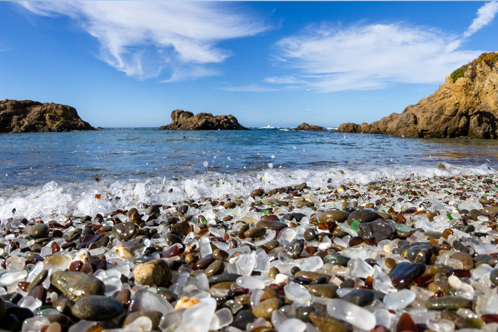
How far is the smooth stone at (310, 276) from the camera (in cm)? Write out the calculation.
Endpoints: (295, 274), (330, 277)
True size ≈ 3.3 cm
Apparent size = √((330 − 295)² + (277 − 274)²) = 35 px
Focal length ≈ 320 px
Depth = focal length × true size / apparent size = 320 × 3.3 / 35 = 30.2 cm
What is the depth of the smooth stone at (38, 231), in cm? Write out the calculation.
Endpoints: (27, 231), (49, 231)
True size ≈ 3.1 cm
Apparent size = 49 − 27 = 22 px
Depth = focal length × true size / apparent size = 320 × 3.1 / 22 = 45.1 cm
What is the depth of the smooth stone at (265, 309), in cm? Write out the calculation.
Endpoints: (276, 297), (256, 317)
True size ≈ 2.2 cm
Apparent size = √((276 − 256)² + (317 − 297)²) = 28 px
Depth = focal length × true size / apparent size = 320 × 2.2 / 28 = 25.1 cm
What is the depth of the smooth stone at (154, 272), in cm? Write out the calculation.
Endpoints: (132, 272), (171, 272)
True size ≈ 3.5 cm
Apparent size = 171 − 132 = 39 px
Depth = focal length × true size / apparent size = 320 × 3.5 / 39 = 28.7 cm
